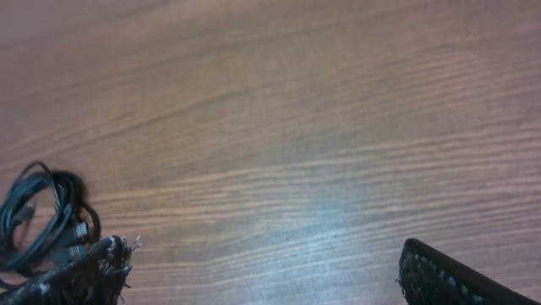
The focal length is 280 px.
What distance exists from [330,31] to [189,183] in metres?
0.280

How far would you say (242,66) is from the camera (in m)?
0.385

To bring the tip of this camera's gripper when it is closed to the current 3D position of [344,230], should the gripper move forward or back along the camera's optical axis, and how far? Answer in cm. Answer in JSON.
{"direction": "forward", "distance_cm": 15.8}

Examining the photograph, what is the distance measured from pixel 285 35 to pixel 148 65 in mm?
218

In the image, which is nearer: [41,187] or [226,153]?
[226,153]

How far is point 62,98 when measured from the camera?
0.434 metres

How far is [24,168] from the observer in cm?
37.6

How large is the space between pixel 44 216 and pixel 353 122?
1.260 ft

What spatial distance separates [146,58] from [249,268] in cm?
36.4

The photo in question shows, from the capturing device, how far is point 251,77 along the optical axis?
0.371 meters

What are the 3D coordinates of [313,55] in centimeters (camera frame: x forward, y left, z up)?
(36.8, -6.1, 12.8)

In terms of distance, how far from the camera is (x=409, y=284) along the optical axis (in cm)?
9.0

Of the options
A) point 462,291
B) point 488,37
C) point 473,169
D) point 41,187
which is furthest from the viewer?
point 41,187

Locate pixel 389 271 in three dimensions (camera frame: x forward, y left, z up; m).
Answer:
(0.230, -0.102, -0.101)

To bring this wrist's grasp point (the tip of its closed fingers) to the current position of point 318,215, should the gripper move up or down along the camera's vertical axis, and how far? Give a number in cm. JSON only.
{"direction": "down", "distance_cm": 2.7}

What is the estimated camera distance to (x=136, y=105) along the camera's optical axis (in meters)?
0.390

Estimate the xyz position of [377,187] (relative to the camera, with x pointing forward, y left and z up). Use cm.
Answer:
(26.6, -10.6, -3.5)

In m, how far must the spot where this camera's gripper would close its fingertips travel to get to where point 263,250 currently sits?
0.175

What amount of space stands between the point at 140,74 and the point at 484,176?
1.495 feet

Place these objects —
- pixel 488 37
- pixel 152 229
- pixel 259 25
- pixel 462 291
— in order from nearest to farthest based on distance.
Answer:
pixel 462 291
pixel 152 229
pixel 488 37
pixel 259 25

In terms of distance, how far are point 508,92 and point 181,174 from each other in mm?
366

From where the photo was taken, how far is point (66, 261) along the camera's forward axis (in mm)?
279

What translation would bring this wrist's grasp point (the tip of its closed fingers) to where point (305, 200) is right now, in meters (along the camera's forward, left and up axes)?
(0.180, -0.038, -0.014)

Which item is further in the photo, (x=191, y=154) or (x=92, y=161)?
(x=92, y=161)

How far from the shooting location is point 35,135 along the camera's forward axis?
0.404 m

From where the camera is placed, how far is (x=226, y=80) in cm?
37.8

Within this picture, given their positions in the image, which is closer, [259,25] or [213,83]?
[213,83]
